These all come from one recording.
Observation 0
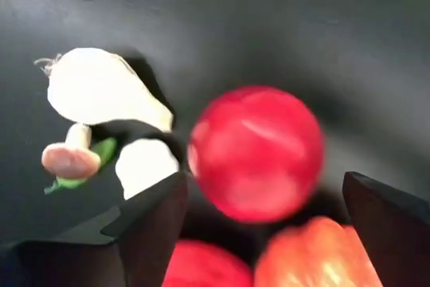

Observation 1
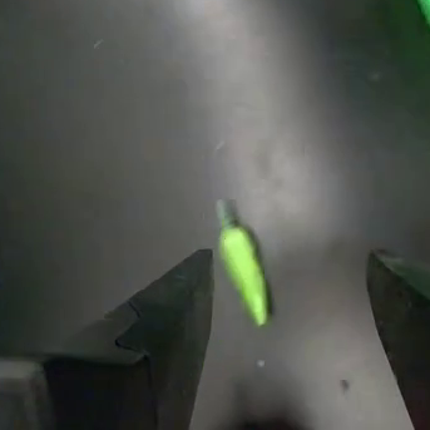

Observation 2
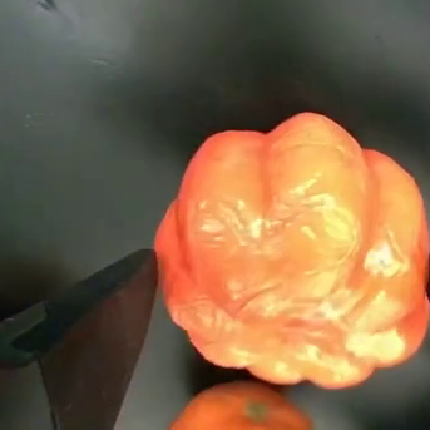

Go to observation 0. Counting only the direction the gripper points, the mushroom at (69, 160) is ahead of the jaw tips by 0.036 meters.
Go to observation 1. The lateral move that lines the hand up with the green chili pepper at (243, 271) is 0.020 meters left.
